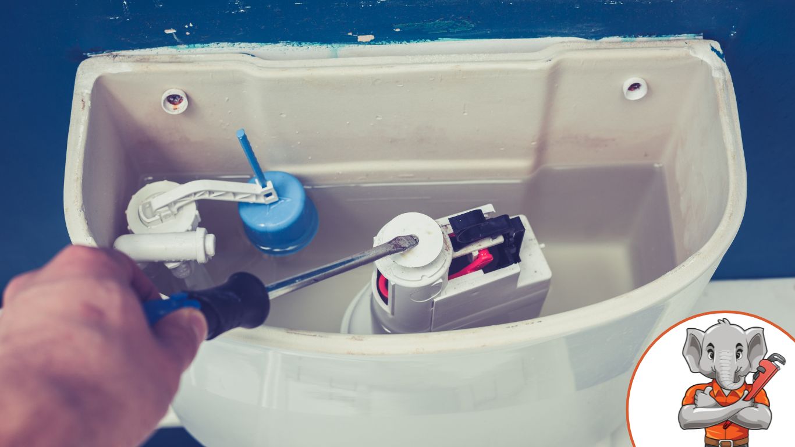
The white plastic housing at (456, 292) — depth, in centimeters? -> around 60.4 centimeters
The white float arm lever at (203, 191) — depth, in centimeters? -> around 64.8 centimeters
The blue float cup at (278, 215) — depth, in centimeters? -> around 68.2 centimeters
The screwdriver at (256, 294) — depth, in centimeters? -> around 49.2 centimeters
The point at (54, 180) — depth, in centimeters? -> around 75.7 centimeters
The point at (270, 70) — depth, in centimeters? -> around 65.9 centimeters
